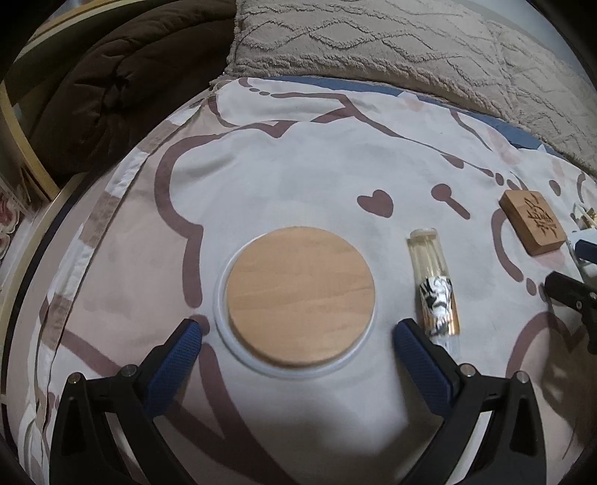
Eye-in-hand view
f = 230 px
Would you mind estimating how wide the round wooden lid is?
6.4cm

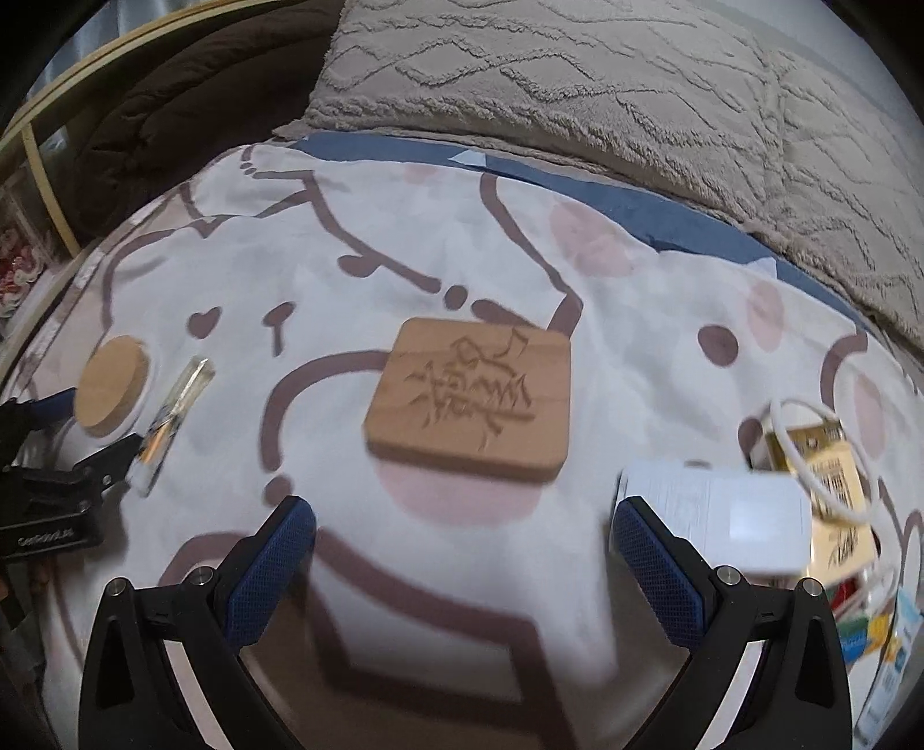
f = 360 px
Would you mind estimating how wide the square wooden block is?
7.3cm

